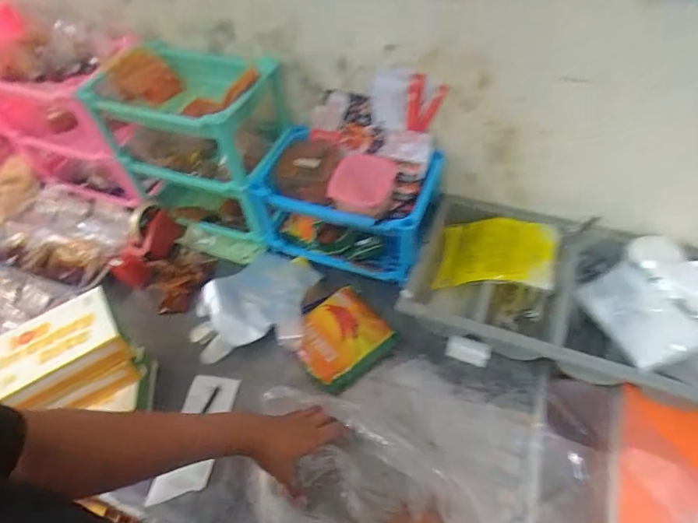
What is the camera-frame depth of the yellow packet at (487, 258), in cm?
80.6
